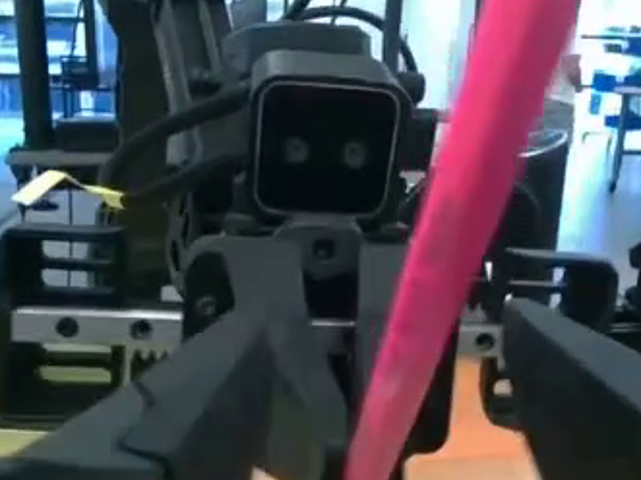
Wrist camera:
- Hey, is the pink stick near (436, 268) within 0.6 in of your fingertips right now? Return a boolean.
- false
